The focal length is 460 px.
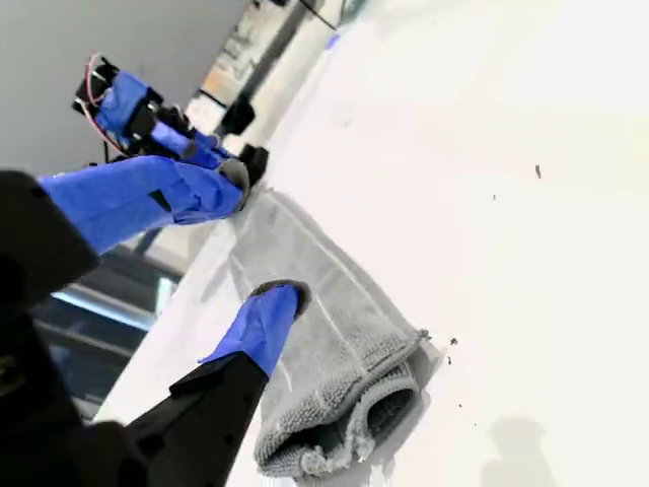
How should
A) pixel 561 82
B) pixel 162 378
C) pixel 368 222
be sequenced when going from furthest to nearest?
1. pixel 162 378
2. pixel 368 222
3. pixel 561 82

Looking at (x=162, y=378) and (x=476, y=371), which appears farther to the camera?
(x=162, y=378)

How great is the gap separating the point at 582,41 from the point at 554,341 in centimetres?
16.4

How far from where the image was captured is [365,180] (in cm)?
37.0

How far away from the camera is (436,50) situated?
38.4cm

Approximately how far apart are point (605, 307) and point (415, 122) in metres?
0.22

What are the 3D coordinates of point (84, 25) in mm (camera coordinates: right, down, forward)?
(-391, -349, 738)

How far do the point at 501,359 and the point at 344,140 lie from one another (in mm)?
311

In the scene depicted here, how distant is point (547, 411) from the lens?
161 mm

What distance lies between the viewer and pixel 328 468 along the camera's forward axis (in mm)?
199

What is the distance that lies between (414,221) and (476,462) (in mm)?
147

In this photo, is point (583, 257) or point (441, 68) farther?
point (441, 68)

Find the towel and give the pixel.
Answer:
(350, 401)

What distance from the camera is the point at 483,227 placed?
0.23 metres

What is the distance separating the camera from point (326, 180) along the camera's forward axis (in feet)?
1.45

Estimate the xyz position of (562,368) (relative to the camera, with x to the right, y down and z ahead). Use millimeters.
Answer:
(84, 45, 164)

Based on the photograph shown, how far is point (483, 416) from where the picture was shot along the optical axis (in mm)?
180

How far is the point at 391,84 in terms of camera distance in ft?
1.40
